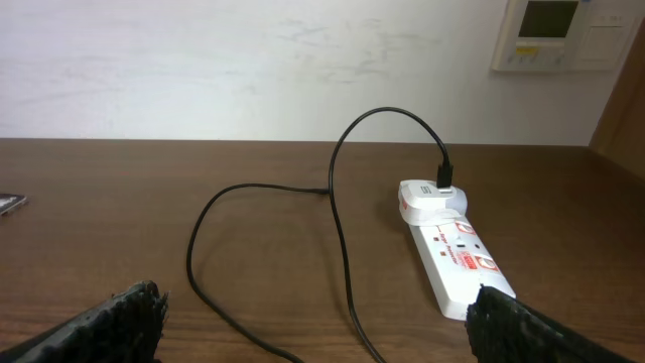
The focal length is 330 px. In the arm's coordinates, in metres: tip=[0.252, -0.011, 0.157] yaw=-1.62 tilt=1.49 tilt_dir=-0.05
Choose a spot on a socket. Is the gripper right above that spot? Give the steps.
Socket: pixel (454, 252)
Spot straight below the gripper: below the image
Gap right in the image ≈ 0.135 m
Gap up in the image ≈ 0.187 m
Image right, in the arm's axes = (cos(yaw), sin(yaw)) = (cos(-1.62), sin(-1.62)) = (-0.049, -0.999)
Image up, in the arm's axes = (-sin(yaw), cos(yaw)) = (0.999, -0.049)
Move = gap right × image right + gap up × image up = 0.135 × (-0.049, -0.999) + 0.187 × (0.999, -0.049) = (0.180, -0.144) m
New position = tip + move = (0.252, -0.011) + (0.180, -0.144) = (0.432, -0.155) m
Length of the move = √(0.180² + (-0.144)²) = 0.231 m
Lined up (within 0.02 m)? 0.231 ≥ 0.02, so no
